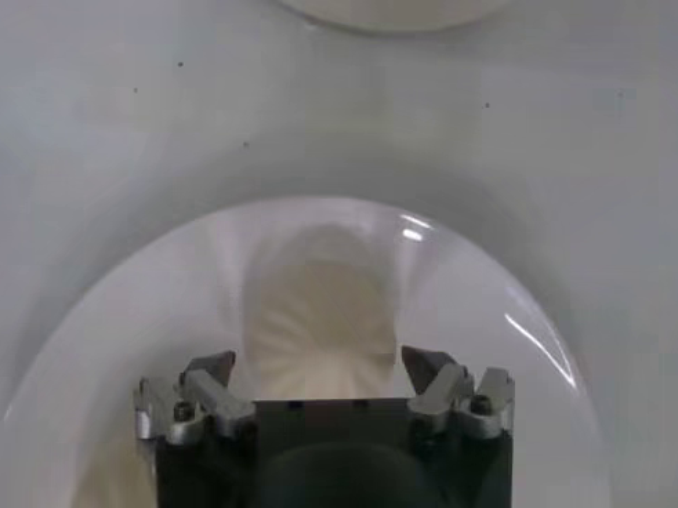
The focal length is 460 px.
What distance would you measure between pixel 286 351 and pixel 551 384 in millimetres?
154

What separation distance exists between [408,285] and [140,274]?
0.475ft

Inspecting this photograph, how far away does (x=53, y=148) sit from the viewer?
24.2 centimetres

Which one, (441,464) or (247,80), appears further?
(247,80)

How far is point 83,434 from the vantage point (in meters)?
0.22

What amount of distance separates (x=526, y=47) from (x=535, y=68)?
0.01 meters

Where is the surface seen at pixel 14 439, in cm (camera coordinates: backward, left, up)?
(-20.3, 15.5, -8.9)

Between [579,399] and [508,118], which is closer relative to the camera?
[579,399]

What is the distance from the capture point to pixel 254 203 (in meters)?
0.24

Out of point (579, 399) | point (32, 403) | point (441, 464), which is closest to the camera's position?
point (441, 464)

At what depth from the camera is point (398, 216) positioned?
0.826ft

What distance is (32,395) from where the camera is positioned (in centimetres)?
20.7

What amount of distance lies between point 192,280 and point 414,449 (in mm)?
143

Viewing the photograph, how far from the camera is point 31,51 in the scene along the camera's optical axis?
0.24 metres

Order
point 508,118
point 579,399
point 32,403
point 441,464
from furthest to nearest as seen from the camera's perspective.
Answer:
point 508,118, point 579,399, point 32,403, point 441,464

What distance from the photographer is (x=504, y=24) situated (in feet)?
1.00

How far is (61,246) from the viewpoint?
0.779 feet

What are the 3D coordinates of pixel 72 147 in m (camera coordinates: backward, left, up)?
(-0.244, 0.149, 0.060)

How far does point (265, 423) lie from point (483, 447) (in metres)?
0.07

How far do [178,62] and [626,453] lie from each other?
0.36 m

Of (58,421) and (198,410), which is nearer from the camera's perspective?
(198,410)

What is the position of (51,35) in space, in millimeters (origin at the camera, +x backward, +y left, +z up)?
(-247, 163, 124)

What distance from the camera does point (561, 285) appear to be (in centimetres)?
29.6
